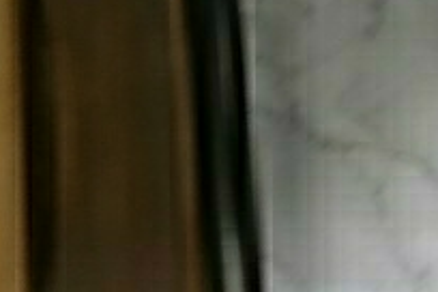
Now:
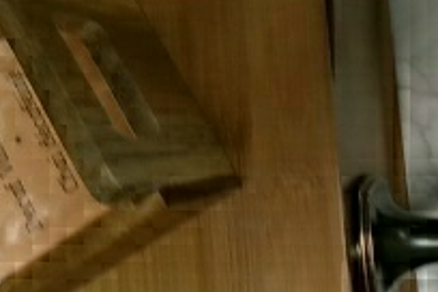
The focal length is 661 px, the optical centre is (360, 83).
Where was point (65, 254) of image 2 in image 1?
out of view
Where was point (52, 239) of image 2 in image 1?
out of view
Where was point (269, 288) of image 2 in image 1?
out of view
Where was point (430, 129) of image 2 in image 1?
hidden
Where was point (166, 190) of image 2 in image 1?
out of view
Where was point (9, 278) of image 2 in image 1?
out of view
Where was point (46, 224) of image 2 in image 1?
out of view
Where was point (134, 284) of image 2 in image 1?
out of view
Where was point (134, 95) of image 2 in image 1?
out of view
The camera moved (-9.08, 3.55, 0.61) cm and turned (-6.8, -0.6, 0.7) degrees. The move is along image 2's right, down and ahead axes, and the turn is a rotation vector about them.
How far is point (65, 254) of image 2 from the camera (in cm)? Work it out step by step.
Same point in image 1: out of view, so can't triangulate
Estimated depth ≈ 17.3 cm
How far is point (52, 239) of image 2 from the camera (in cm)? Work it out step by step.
Same point in image 1: out of view, so can't triangulate
Estimated depth ≈ 18.0 cm
